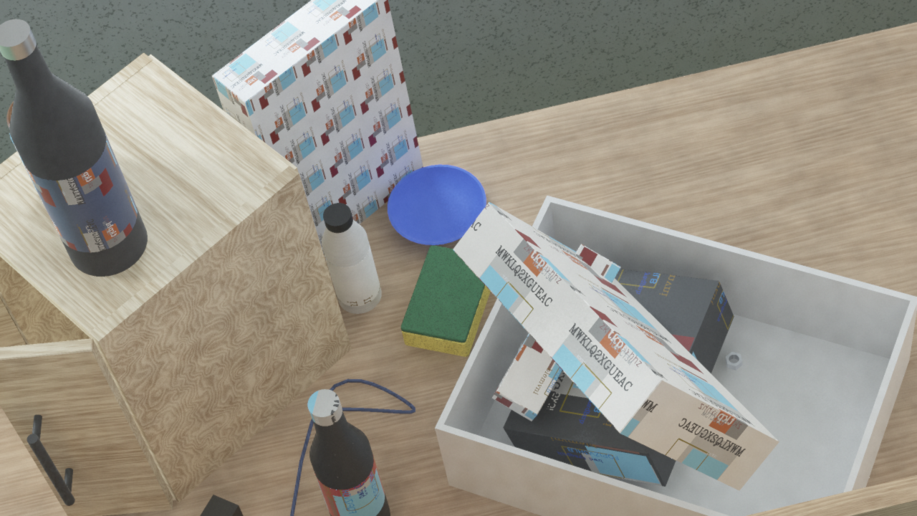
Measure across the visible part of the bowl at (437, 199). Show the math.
Real size ≈ 10.6 cm
Endpoints: (408, 239), (461, 168)
Size in the image = sqrt((461 - 408)^2 + (239 - 168)^2) = 89 px
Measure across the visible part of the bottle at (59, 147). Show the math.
Real size ≈ 7.5 cm
Endpoints: (24, 164), (103, 128)
Size in the image = sqrt((103 - 24)^2 + (164 - 128)^2) = 87 px
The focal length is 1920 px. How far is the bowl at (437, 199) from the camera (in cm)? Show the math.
Depth = focal length * real size / size in the image = 1920 * 10.6 / 89 = 228.7 cm
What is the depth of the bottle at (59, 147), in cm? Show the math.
Depth = focal length * real size / size in the image = 1920 * 7.5 / 87 = 165.5 cm
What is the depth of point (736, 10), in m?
2.56
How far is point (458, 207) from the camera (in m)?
2.19
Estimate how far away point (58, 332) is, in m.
2.08
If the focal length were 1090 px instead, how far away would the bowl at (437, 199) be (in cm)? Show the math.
Depth = focal length * real size / size in the image = 1090 * 10.6 / 89 = 129.8 cm
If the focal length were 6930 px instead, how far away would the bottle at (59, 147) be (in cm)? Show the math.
Depth = focal length * real size / size in the image = 6930 * 7.5 / 87 = 597.4 cm
